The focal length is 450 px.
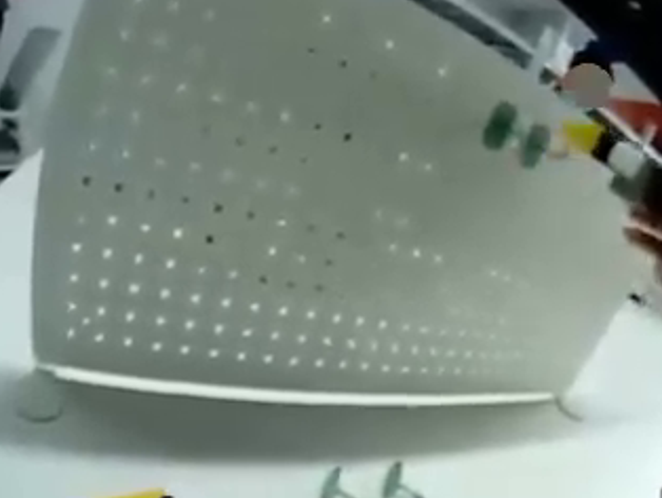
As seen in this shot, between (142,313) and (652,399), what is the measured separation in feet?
3.116

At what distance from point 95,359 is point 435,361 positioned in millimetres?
350

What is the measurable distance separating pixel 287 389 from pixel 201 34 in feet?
1.056

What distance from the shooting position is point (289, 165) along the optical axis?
33.1cm

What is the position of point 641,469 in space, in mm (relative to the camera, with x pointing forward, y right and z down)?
(474, 440, 318)

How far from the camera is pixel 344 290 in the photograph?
0.395 meters

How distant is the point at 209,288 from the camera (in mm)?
352

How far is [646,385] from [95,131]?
109.4 centimetres

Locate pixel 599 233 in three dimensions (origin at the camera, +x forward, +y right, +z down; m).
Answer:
(0.479, 0.326, -0.025)

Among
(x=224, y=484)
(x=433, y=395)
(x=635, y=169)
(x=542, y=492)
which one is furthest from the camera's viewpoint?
(x=433, y=395)

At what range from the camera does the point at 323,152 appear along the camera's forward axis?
1.096 feet

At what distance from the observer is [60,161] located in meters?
0.272

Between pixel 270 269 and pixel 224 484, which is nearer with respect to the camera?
pixel 224 484

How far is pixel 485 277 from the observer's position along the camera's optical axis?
0.445 metres

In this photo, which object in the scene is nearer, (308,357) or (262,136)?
(262,136)

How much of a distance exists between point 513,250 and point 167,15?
1.271ft

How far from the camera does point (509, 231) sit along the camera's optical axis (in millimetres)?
427

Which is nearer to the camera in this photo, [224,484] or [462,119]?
[224,484]

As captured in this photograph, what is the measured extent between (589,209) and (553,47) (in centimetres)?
272.1

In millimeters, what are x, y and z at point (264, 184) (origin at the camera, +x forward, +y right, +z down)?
(331, -50, -48)

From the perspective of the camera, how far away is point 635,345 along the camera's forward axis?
1067 mm

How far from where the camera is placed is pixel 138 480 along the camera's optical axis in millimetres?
280

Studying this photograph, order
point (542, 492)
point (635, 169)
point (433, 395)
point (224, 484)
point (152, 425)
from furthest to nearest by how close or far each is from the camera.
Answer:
point (433, 395) > point (542, 492) > point (152, 425) > point (224, 484) > point (635, 169)
